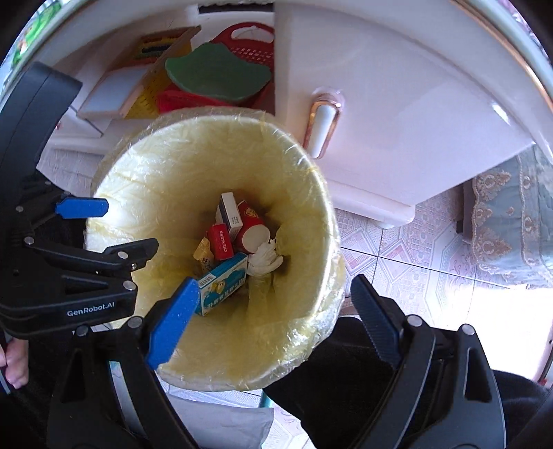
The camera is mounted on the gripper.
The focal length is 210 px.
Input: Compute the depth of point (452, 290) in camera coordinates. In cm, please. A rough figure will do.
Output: Roughly 54 centimeters from the viewpoint.
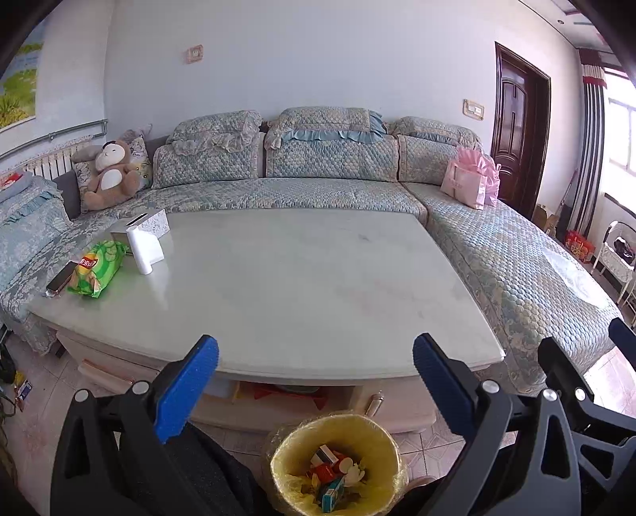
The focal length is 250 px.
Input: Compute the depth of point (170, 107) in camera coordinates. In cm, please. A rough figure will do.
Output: Roughly 162 centimeters from the viewpoint.
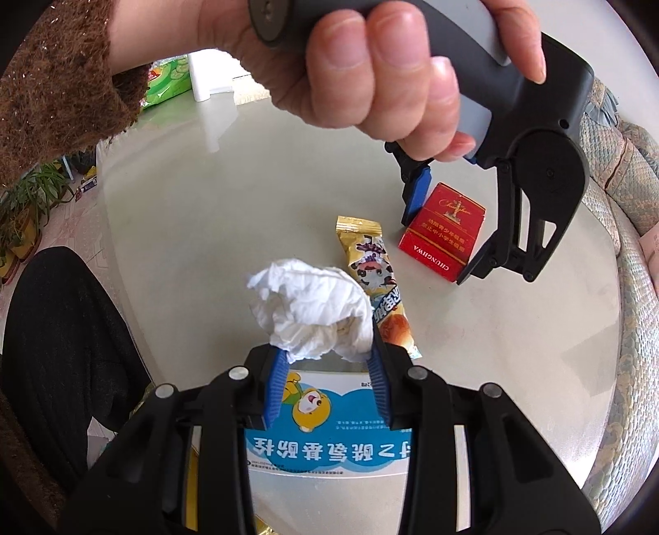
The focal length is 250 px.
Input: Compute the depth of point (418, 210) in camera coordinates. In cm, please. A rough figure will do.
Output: Roughly 21 centimeters from the viewpoint.
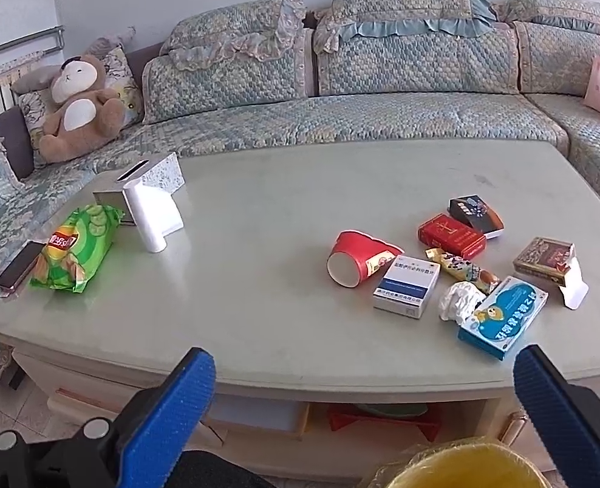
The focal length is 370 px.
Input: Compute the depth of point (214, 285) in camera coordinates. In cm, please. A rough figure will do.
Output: Roughly 56 centimeters from the viewpoint.
